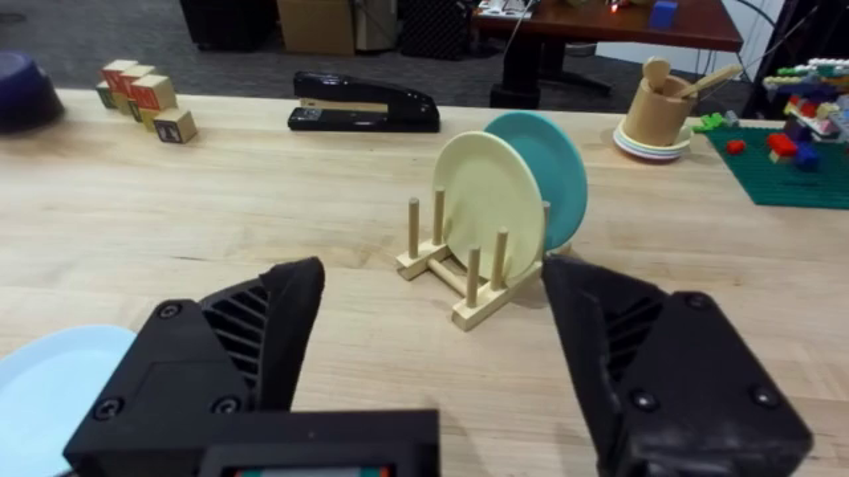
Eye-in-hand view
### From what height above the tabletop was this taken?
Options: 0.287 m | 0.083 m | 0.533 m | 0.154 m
0.287 m

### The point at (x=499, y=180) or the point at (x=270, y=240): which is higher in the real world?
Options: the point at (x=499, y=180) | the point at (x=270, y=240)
the point at (x=499, y=180)

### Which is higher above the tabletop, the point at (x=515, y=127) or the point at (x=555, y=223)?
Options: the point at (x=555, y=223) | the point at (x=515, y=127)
the point at (x=515, y=127)

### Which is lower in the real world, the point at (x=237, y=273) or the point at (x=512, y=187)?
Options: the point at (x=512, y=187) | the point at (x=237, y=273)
the point at (x=237, y=273)

